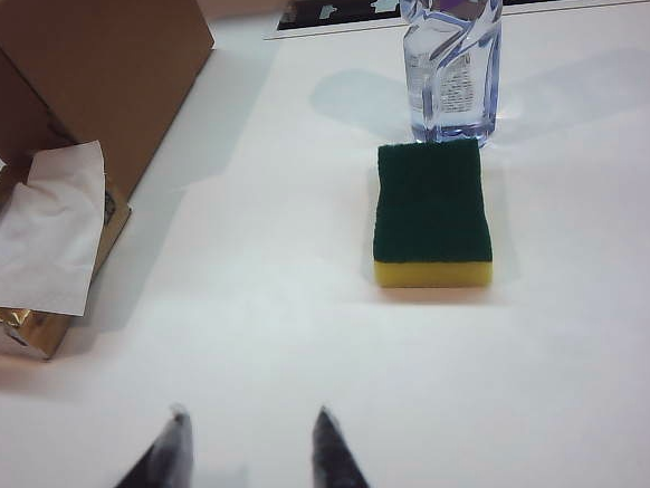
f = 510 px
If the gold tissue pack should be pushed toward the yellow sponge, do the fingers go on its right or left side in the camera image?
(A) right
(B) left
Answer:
B
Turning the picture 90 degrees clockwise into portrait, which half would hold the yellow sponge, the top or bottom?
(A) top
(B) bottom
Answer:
B
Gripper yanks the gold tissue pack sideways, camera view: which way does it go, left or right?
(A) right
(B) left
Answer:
A
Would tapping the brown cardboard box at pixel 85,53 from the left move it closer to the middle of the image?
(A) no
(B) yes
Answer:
B
